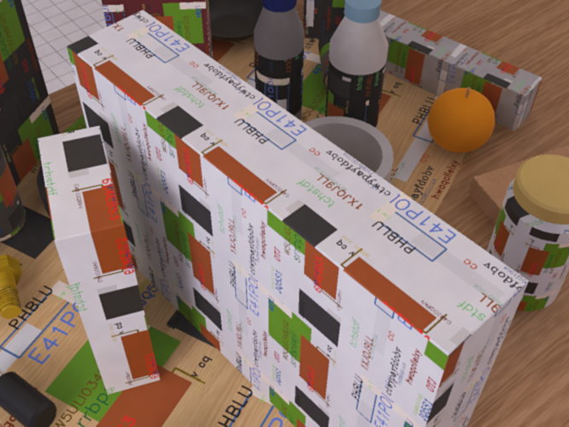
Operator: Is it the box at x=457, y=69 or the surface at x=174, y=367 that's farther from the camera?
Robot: the box at x=457, y=69
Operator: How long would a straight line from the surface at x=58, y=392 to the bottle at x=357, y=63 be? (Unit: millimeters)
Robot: 357 millimeters
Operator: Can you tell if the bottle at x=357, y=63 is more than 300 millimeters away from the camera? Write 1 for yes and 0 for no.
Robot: 1
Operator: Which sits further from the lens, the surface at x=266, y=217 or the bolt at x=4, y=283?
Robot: the bolt at x=4, y=283
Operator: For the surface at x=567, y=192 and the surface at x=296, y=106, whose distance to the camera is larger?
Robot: the surface at x=296, y=106
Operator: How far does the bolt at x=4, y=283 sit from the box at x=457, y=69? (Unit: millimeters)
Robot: 457 millimeters
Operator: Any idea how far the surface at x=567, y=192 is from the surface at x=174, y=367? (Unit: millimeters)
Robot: 306 millimeters
